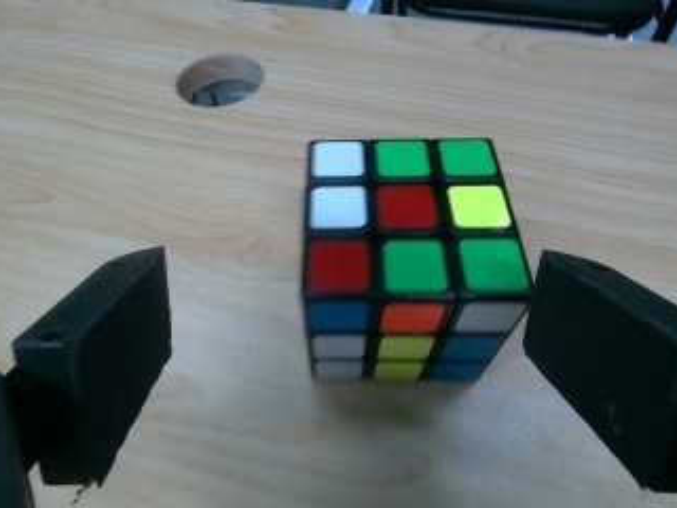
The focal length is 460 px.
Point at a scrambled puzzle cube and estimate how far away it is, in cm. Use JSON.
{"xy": [419, 280], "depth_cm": 11.2}
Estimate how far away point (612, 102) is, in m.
0.224
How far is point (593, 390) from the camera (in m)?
0.079
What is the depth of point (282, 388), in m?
0.154
